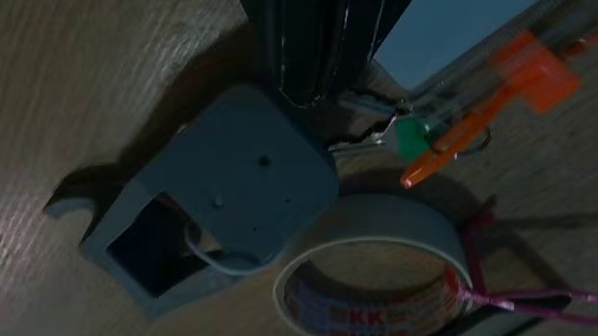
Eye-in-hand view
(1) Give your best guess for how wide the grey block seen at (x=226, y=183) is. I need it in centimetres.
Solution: Roughly 6.0 cm
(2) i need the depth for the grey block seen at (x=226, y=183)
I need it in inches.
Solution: Roughly 6.8 in
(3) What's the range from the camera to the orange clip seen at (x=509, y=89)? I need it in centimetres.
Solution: Roughly 15.9 cm
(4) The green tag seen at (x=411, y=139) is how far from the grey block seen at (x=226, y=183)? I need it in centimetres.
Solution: Roughly 7.2 cm
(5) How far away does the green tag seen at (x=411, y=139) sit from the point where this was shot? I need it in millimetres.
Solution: Roughly 179 mm
